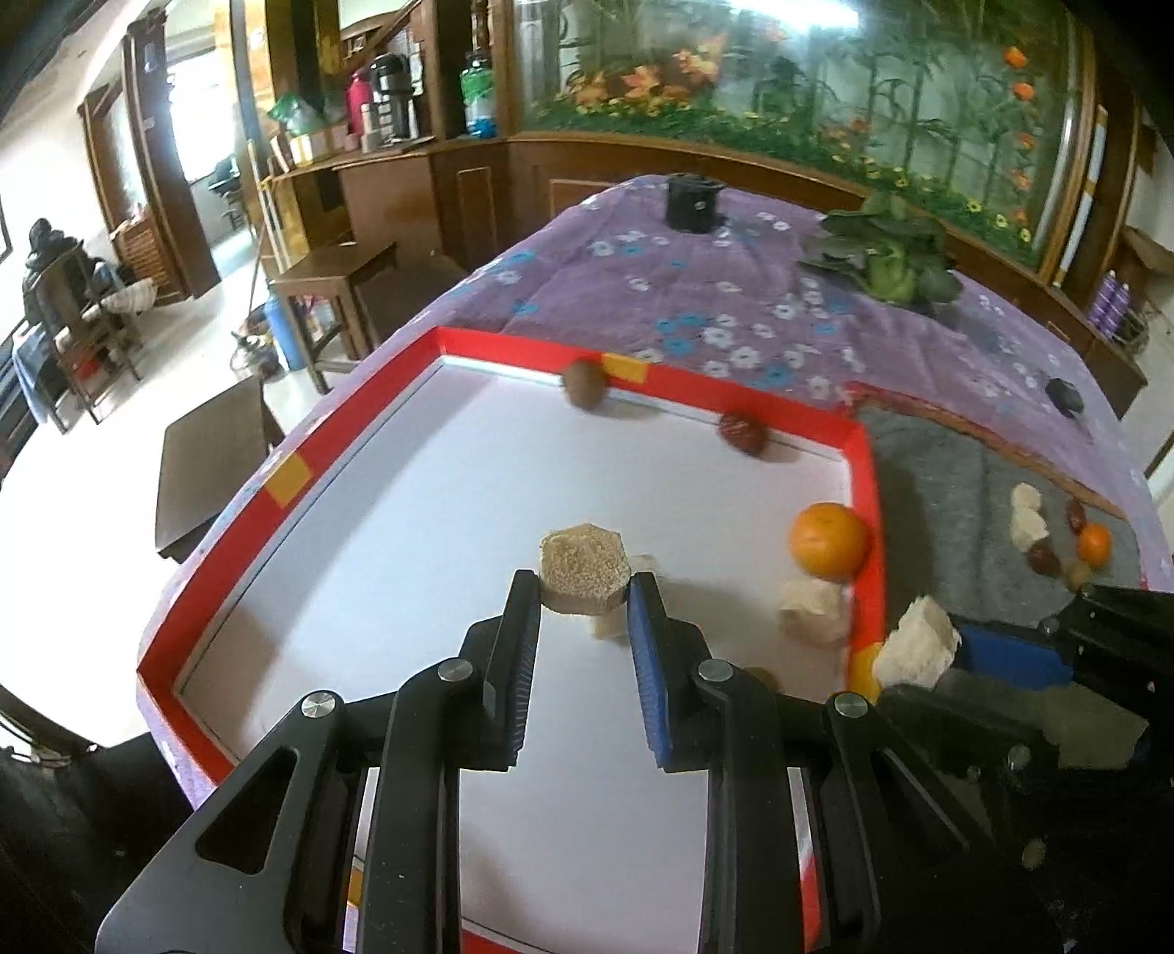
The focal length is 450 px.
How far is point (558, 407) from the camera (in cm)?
24.5
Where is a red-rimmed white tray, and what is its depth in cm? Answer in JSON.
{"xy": [290, 478], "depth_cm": 18.5}
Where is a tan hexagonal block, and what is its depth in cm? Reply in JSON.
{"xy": [582, 565], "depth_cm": 11.9}
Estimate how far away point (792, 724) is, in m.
0.07
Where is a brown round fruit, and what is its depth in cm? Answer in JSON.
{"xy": [585, 382], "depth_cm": 23.2}
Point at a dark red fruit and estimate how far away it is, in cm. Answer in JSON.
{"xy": [742, 434], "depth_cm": 21.6}
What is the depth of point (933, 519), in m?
0.20
